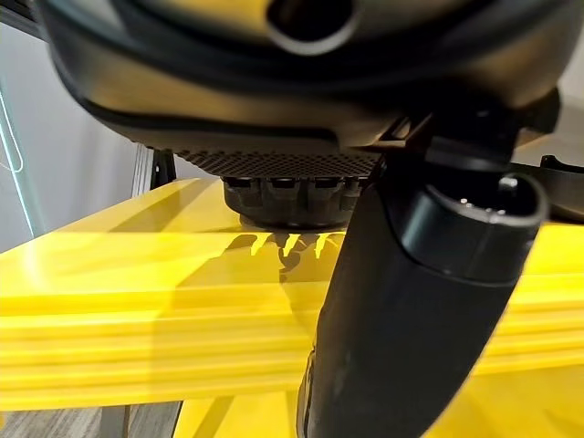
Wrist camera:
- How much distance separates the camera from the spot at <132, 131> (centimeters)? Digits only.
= 6.7
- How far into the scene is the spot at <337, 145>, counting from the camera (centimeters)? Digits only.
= 6.8
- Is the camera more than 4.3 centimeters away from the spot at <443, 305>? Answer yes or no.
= Yes
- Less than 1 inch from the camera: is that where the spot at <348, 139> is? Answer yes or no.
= No
